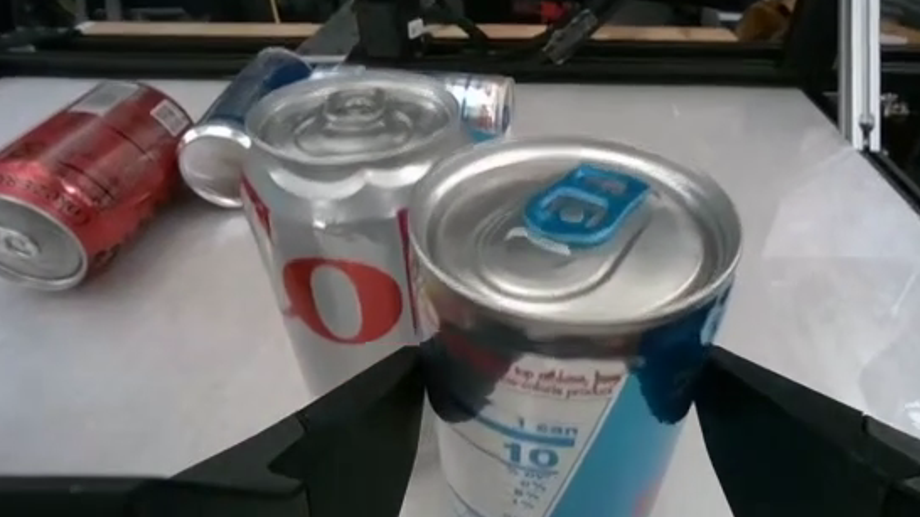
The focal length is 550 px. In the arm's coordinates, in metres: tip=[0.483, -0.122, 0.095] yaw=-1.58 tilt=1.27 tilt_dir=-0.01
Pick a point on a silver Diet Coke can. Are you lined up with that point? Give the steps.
Silver Diet Coke can: pixel (341, 253)
Going straight down, the gripper lands at: (555, 368)
Error right in the picture ≈ -0.050 m
Error up in the picture ≈ 0.034 m
Picture right, in the arm's axes = (cos(yaw), sin(yaw)) = (cos(-1.58), sin(-1.58)) = (-0.009, -1.000)
Picture up, in the arm's axes = (-sin(yaw), cos(yaw)) = (1.000, -0.009)
Move = error right × picture right + error up × picture up = -0.050 × (-0.009, -1.000) + 0.034 × (1.000, -0.009) = (0.034, 0.050) m
New position = tip + move = (0.483, -0.122) + (0.034, 0.050) = (0.517, -0.072) m
Distance to move = √(0.034² + 0.050²) = 0.060 m
Lined up (within 0.02 m)? 0.060 ≥ 0.02, so no
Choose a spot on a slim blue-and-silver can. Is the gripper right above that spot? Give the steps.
Slim blue-and-silver can: pixel (577, 335)
Going straight down, the gripper lands at: (555, 368)
Error right in the picture ≈ 0.000 m
Error up in the picture ≈ -0.021 m (measured in the arm's xy plane; from this camera angle, the point appears above the landing spot)
Picture right, in the arm's axes = (cos(yaw), sin(yaw)) = (cos(-1.58), sin(-1.58)) = (-0.009, -1.000)
Picture up, in the arm's axes = (-sin(yaw), cos(yaw)) = (1.000, -0.009)
Move = error right × picture right + error up × picture up = 0.000 × (-0.009, -1.000) + (-0.021) × (1.000, -0.009) = (-0.021, 0.000) m
New position = tip + move = (0.483, -0.122) + (-0.021, 0.000) = (0.462, -0.122) m
Distance to move = √((-0.021)² + 0.000²) = 0.021 m
Lined up (within 0.02 m)? 0.021 ≥ 0.02, so no
